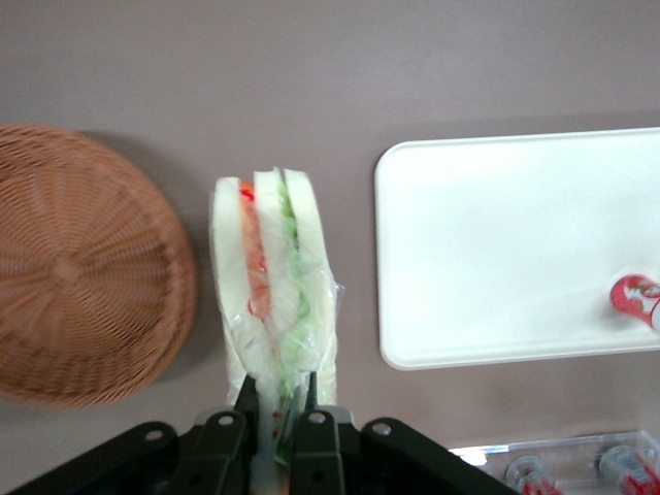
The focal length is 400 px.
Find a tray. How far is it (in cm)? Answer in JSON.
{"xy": [515, 248], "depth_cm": 45.6}
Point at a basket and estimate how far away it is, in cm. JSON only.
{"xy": [88, 262], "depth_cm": 42.9}
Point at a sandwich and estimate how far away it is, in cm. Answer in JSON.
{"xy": [273, 277], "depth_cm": 16.3}
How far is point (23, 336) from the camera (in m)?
0.448
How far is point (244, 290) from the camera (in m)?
0.161
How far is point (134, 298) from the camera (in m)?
0.441
